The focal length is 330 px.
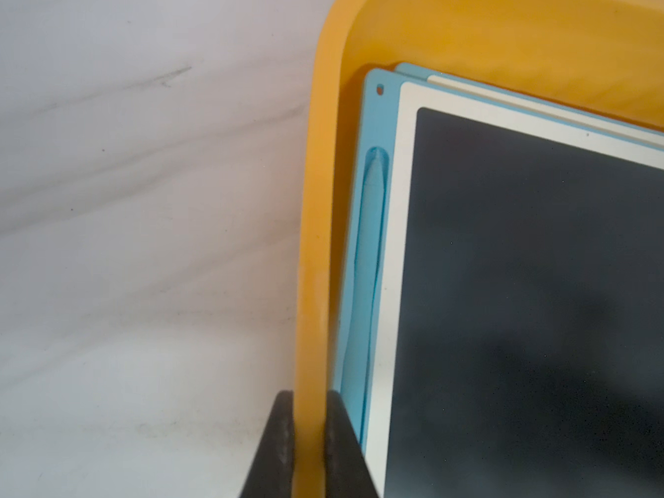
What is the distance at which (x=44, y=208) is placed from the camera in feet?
0.417

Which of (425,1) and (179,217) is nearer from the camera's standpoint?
(425,1)

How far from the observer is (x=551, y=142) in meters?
0.144

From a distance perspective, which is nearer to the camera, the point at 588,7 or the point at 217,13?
the point at 588,7

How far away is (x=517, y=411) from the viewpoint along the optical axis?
134 millimetres

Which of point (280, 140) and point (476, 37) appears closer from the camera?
point (476, 37)

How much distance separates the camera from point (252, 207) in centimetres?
15.2

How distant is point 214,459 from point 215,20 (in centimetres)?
18.6

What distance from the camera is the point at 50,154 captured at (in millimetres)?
128

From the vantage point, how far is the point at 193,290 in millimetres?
143

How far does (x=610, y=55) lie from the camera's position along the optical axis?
14.2 cm

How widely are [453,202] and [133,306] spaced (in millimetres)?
135

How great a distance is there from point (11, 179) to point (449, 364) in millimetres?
184

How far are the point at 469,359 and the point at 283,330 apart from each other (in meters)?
0.076

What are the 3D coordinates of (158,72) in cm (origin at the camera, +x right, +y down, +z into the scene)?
(-7.9, -7.6, 14.1)

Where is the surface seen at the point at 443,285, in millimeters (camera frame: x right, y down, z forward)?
(41, 12, 129)

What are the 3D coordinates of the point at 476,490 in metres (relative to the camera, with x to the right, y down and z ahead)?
(0.051, 0.080, 0.129)

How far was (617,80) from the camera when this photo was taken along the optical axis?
0.155m

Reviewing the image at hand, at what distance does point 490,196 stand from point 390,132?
4.7 centimetres

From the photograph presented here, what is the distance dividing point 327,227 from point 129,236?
0.311 ft

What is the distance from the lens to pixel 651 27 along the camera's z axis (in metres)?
0.131
